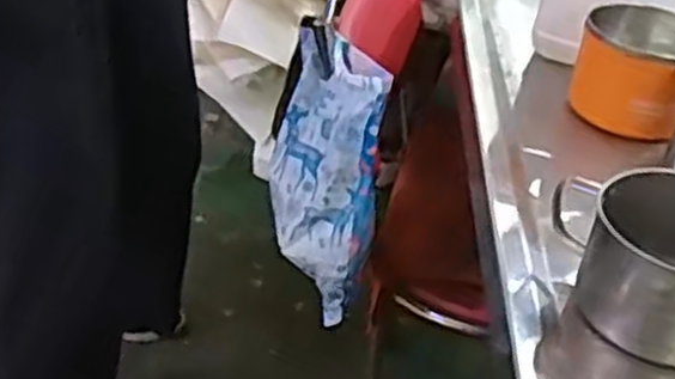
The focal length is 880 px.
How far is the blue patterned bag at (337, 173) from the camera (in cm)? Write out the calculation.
Endpoints: (356, 49), (323, 326)
Actual span ≈ 30.4 cm
Span in pixels = √((356 − 323)² + (326 − 49)²) = 279 px
Depth = focal length × actual span / span in pixels = 880 × 30.4 / 279 = 95.9 cm
